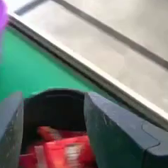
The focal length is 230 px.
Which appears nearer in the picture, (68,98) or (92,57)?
(68,98)

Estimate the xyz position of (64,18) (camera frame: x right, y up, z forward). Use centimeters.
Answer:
(-16.2, 55.3, 191.3)

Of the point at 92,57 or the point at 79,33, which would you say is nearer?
the point at 92,57

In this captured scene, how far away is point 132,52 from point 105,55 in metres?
0.209

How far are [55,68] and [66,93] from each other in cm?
17.2

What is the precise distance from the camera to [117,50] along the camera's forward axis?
5.892 ft

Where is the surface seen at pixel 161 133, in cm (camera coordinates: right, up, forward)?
(2.2, -1.4, 7.4)

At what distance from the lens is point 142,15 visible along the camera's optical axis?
2.113 meters

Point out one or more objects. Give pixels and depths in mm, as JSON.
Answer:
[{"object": "black cup", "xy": [57, 105], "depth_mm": 353}]

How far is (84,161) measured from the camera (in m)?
0.339

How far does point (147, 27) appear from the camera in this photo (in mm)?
2028

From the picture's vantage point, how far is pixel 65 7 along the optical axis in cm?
200.4

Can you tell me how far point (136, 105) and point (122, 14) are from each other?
5.760 feet

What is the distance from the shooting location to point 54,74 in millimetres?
489

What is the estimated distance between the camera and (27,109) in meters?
0.319

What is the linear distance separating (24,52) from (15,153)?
0.447 m

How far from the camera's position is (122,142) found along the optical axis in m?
0.075
